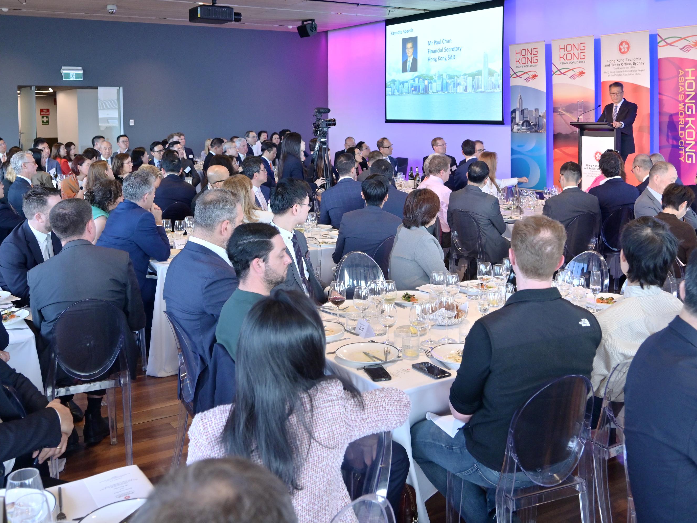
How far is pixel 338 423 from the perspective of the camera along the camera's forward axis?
6.80 feet

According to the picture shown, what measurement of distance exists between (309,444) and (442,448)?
120 cm

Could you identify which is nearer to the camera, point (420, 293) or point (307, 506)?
point (307, 506)

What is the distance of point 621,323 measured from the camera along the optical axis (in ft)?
10.4

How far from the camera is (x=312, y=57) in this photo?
61.9 feet

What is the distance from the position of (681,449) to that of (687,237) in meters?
3.71

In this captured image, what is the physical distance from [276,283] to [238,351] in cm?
140

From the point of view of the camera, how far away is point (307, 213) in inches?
209

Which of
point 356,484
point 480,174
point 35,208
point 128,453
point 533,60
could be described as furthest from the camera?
point 533,60

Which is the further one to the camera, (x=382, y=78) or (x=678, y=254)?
(x=382, y=78)

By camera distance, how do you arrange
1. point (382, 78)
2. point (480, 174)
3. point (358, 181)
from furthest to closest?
point (382, 78)
point (358, 181)
point (480, 174)

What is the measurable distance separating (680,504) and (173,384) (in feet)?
13.5

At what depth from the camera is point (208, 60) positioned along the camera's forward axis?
1772 centimetres

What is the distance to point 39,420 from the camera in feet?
8.73

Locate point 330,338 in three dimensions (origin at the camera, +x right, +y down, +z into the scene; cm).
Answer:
(-9, 38, 372)

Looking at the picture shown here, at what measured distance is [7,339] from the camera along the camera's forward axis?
12.3ft

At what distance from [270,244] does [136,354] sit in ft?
6.05

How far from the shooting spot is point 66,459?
4367mm

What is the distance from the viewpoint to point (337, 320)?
4061 millimetres

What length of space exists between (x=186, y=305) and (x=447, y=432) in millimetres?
1532

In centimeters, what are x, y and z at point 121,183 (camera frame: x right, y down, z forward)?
(-255, -88, 864)

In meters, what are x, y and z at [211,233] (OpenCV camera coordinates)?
(-0.74, -0.15, 4.13)

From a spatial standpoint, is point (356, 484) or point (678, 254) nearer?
point (356, 484)
